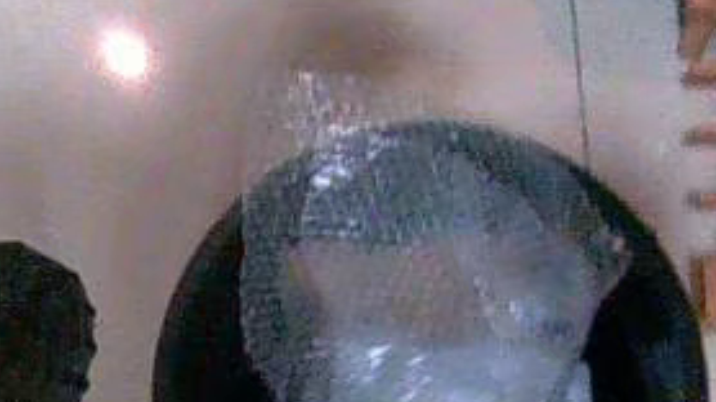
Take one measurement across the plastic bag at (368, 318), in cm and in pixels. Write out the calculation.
Physical size ~ 17.1 cm
Endpoints: (243, 305), (583, 342)
Size in the image = sqrt((583 - 243)**2 + (342 - 305)**2) = 342 px
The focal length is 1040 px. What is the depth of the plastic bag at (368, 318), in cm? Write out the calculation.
Depth = focal length * physical size / size in the image = 1040 * 17.1 / 342 = 52.0 cm
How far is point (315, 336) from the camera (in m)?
0.532
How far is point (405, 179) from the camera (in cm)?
51.1
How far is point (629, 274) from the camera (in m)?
0.488
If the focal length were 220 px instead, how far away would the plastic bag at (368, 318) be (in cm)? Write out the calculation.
Depth = focal length * physical size / size in the image = 220 * 17.1 / 342 = 11.0 cm
